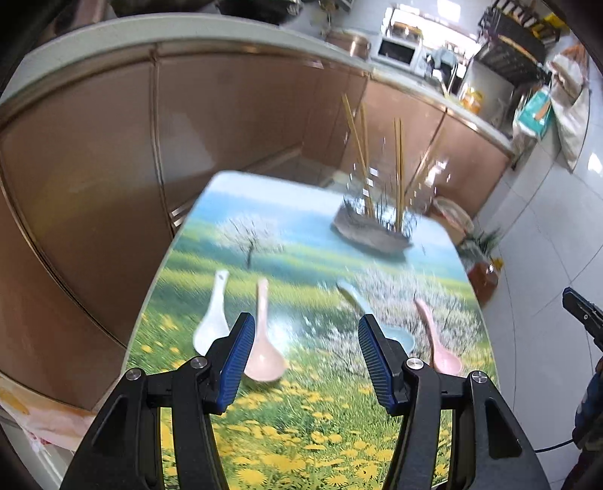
closer to camera (the spot at pixel [441, 152] vs the pink spoon near [263, 350]) - the pink spoon near [263, 350]
the white spoon camera depth - 25.3 centimetres
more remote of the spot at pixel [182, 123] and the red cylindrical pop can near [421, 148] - no red cylindrical pop can in view
